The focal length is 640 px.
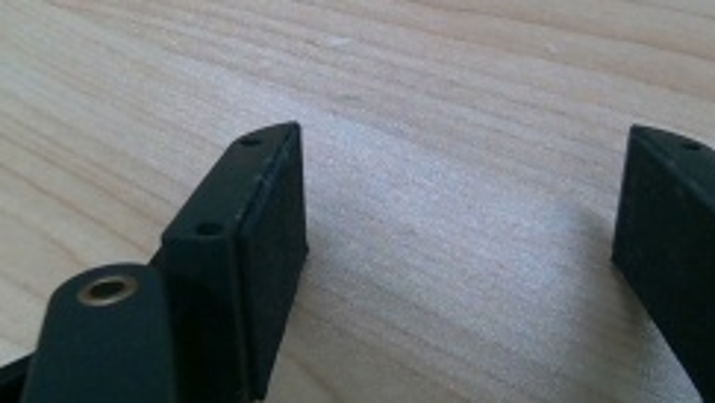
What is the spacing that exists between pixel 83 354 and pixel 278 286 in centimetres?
2.8

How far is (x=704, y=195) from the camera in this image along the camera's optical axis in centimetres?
7.2

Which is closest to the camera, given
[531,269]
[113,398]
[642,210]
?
[113,398]

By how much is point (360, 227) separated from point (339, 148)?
1.6 centimetres

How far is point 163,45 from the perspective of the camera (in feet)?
0.43

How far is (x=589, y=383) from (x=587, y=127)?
0.05 m

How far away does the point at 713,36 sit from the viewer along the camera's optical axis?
0.12 m

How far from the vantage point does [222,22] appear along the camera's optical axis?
13.4 centimetres

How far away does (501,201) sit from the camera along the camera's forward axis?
0.371 feet

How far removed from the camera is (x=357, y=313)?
0.11 m

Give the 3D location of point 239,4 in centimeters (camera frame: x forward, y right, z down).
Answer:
(13.6, -2.5, -4.2)

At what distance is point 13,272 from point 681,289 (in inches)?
4.13

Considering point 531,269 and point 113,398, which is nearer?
point 113,398

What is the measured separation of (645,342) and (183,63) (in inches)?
3.94

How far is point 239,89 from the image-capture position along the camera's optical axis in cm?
12.7

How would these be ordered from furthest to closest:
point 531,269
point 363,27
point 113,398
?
1. point 363,27
2. point 531,269
3. point 113,398

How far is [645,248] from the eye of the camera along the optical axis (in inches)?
3.32

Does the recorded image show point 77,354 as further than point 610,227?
No

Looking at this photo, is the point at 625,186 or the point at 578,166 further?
the point at 578,166

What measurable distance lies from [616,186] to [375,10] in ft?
0.20

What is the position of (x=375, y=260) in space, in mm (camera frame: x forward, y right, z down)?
(110, 3, 10)

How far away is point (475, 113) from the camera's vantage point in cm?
12.1

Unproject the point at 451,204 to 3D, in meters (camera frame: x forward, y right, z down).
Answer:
(0.113, 0.017, 0.000)
